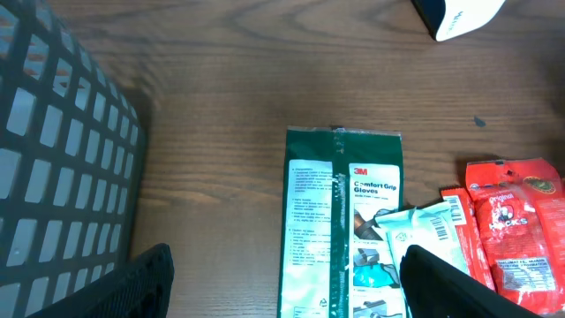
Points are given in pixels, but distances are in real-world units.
[request] Measure the point at (311,79) to the point at (365,50), straight line.
[reply] Straight-line distance, the point at (311,79) to the point at (365,50): 0.087 m.
[request] From this vantage point, how far off is the point at (110,41)?
[reply] The point at (110,41) has a depth from the camera of 0.401 m.
[request] Which of the point at (311,79) and the point at (86,105) is at the front, depth-wise?
[reply] Of the point at (311,79) and the point at (86,105), nearest the camera position is the point at (86,105).
[request] How far away from the viewer does the point at (365,50) sit?
[reply] The depth of the point at (365,50) is 0.388 m.
[request] Tell me the distance between the point at (333,217) and the point at (110,41).
[reply] distance from the point at (333,217) to the point at (110,41) is roughly 0.386 m
[request] The point at (329,129) — depth?
[reply] The distance between the camera and the point at (329,129) comes out to 0.358 m.
[request] how much behind the point at (333,217) is the point at (434,31)
[reply] Depth-wise, the point at (434,31) exceeds the point at (333,217) by 0.060 m.
